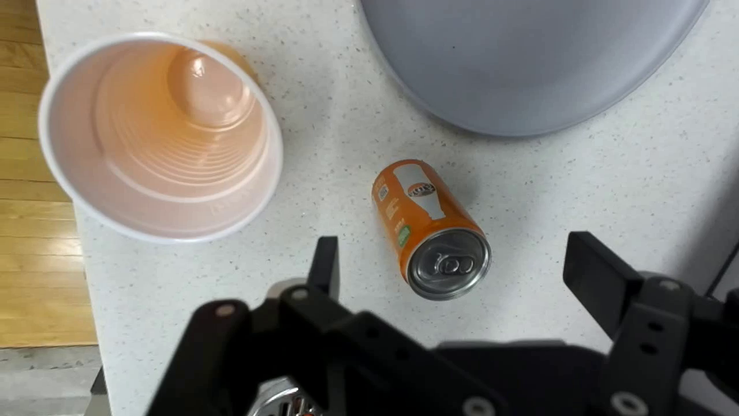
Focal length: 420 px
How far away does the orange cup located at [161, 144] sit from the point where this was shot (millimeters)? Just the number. 241
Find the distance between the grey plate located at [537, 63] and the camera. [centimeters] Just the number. 31.1
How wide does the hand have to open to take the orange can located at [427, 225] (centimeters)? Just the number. 5.0
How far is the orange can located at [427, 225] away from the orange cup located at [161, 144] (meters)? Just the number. 0.160
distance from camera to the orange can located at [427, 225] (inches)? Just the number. 9.8
